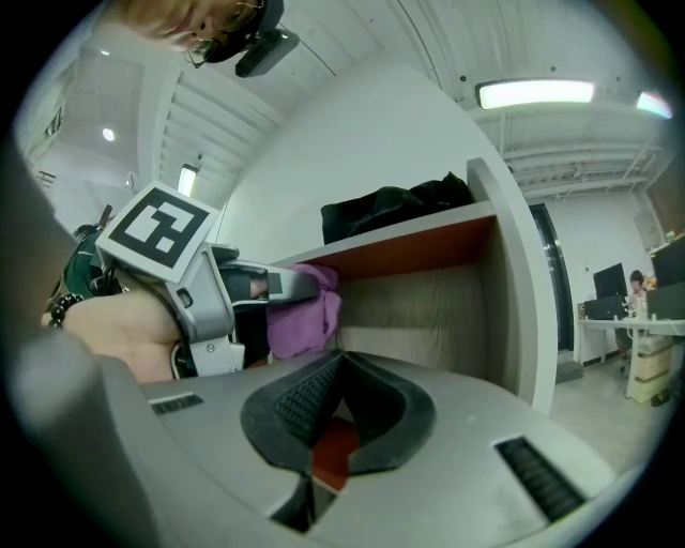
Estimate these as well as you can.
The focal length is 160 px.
<question>Given point 472,294 and point 301,208, return the one farther from the camera.</question>
<answer>Between point 472,294 and point 301,208, the object deeper in the scene is point 301,208.</answer>
<question>Tell me which of point 243,192 and point 466,139 is more distant from the lens.</question>
<answer>Between point 243,192 and point 466,139, the more distant from the lens is point 243,192.</answer>
<question>I'm trying to figure out if point 468,336 or point 224,198 is closer to the camera. Which?</question>
<answer>Between point 224,198 and point 468,336, the nearer to the camera turns out to be point 468,336.</answer>
<question>Quick check: how far is point 301,208 from point 224,198?</question>
<answer>The estimated distance from point 224,198 to point 301,208 is 234.8 centimetres.</answer>
<question>Between point 243,192 and point 398,331, how far is it?</question>
<answer>The direct distance between point 398,331 and point 243,192 works out to 146.5 centimetres.</answer>
